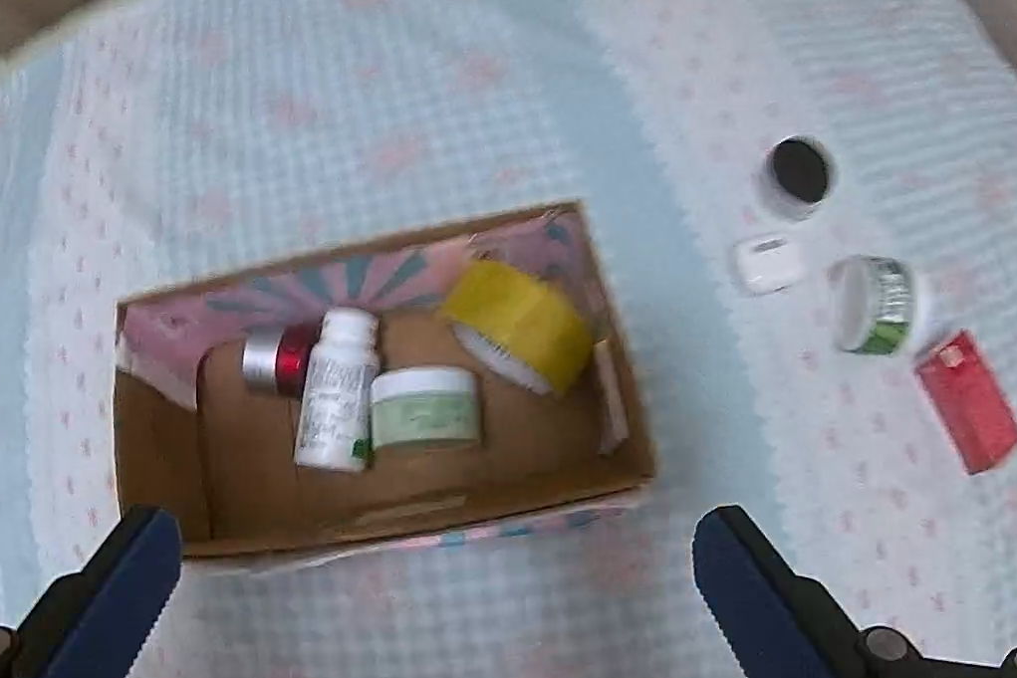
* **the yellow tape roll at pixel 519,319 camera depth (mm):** 334
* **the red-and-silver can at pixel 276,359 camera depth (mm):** 403
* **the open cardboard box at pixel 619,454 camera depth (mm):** 338
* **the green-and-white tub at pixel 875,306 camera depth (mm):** 328
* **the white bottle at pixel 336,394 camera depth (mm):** 390
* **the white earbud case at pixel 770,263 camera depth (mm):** 396
